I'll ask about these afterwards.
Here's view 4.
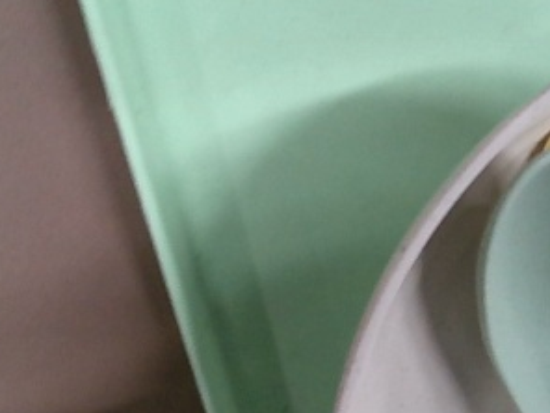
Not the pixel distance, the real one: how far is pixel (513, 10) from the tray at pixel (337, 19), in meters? 0.058 metres
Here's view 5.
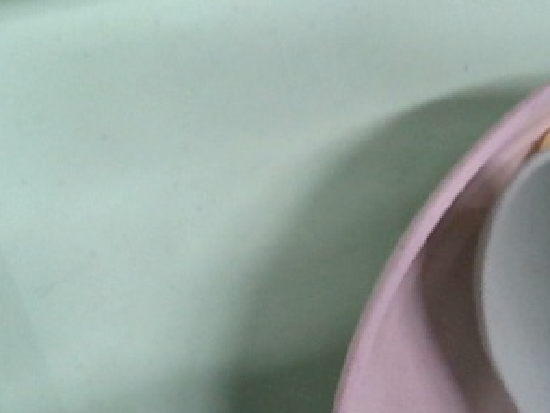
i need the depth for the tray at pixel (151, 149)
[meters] 0.166 metres
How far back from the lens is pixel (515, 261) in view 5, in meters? 0.152 metres
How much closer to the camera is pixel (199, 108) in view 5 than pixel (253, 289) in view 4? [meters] 0.034 metres
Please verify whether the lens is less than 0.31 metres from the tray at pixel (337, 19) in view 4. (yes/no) Yes
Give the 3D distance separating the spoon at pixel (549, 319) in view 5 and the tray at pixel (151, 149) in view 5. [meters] 0.097 metres
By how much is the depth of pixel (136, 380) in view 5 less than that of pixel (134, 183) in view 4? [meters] 0.025 metres
